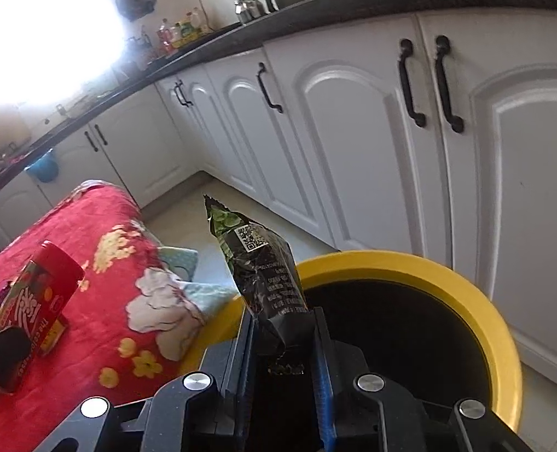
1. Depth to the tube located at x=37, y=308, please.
5.8 in
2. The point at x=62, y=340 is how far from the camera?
11.1 in
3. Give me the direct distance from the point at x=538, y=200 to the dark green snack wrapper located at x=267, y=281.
15.3 in
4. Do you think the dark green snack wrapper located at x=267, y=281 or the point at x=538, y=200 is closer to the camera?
the dark green snack wrapper located at x=267, y=281
